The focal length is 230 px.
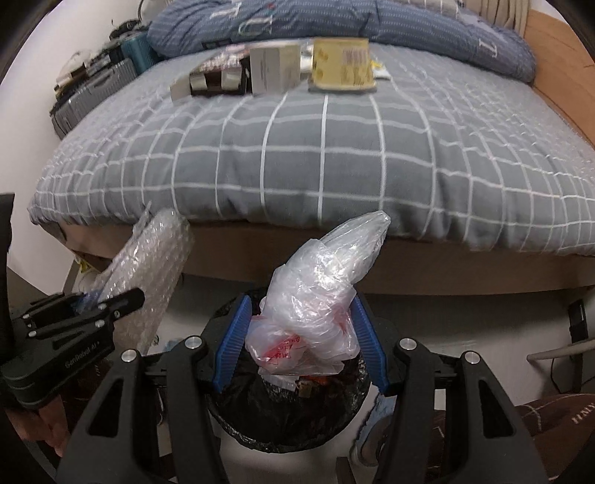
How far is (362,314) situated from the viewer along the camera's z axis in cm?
9.2

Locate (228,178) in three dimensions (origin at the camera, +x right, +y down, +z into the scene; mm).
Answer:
(-65, -56, 189)

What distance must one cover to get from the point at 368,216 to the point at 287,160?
0.10m

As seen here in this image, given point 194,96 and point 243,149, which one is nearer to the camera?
point 243,149

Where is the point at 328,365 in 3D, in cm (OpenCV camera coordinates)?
(1.3, 6.4, 10.7)

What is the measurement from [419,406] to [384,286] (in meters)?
0.31

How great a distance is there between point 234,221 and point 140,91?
0.58m

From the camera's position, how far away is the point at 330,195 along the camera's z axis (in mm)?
180

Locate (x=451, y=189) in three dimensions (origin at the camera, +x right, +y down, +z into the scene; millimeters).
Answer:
(130, -46, 166)

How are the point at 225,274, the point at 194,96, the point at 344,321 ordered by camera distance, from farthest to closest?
1. the point at 225,274
2. the point at 194,96
3. the point at 344,321

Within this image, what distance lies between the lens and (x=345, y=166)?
172 mm

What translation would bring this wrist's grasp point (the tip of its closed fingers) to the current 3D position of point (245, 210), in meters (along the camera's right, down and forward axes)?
(-0.052, -0.065, 0.069)

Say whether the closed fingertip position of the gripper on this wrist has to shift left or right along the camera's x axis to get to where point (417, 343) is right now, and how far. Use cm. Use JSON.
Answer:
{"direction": "right", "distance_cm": 4.1}

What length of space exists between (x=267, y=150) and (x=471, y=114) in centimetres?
30.4

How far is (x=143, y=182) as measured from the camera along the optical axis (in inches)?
7.85

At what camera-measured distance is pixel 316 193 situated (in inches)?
7.14

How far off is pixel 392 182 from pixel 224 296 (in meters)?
0.61

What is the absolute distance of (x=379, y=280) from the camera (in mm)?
324

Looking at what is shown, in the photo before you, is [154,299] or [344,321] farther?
[154,299]

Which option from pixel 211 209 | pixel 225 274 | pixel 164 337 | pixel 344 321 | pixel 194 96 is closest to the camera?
pixel 344 321

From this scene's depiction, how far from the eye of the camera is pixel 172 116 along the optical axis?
22.6 centimetres

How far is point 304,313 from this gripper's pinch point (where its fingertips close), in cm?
3.9

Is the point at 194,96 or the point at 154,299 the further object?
the point at 194,96

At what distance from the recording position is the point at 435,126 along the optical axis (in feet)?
0.58

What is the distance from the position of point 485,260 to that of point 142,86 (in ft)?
3.05

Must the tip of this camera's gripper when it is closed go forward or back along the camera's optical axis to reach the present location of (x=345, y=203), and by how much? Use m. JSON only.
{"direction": "forward", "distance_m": 0.051}

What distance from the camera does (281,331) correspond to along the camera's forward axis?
0.09 metres
